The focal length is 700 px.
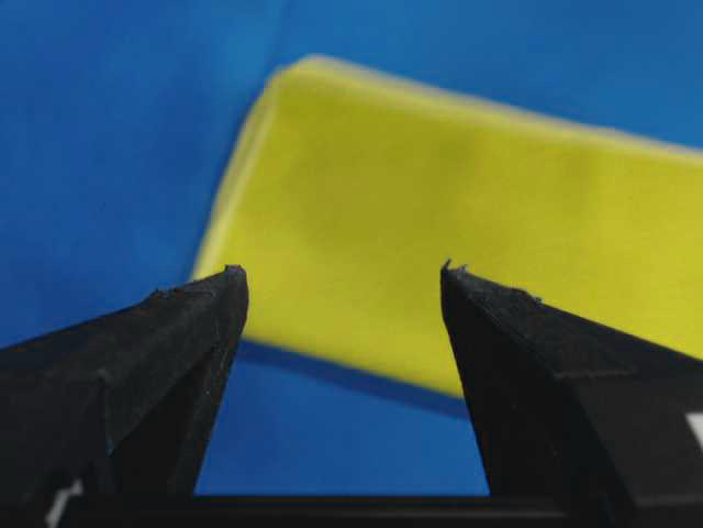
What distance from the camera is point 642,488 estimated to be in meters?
0.083

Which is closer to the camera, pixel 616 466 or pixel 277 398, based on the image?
pixel 616 466

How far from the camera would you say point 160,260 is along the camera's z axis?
30.9 centimetres

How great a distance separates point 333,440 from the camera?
0.272m

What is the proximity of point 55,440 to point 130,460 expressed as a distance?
0.127 ft

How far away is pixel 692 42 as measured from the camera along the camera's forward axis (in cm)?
36.5

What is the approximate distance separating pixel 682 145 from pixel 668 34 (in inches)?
2.94

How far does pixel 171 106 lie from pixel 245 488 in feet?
0.627

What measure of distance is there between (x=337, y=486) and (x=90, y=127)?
211 millimetres

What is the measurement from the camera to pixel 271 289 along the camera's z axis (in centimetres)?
30.2

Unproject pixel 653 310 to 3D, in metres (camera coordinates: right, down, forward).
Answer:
(0.131, 0.021, 0.291)

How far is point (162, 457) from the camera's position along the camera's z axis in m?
0.127

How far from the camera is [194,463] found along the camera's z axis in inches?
5.11

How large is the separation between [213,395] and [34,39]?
1.017 feet

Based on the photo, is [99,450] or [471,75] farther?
[471,75]

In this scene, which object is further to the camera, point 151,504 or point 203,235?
point 203,235

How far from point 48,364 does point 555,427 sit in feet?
0.231

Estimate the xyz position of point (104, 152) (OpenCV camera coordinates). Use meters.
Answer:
(-0.113, -0.052, 0.338)

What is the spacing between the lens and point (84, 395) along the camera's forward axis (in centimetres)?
9.1

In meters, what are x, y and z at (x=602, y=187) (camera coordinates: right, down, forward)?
(0.121, -0.033, 0.322)

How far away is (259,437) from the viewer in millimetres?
274
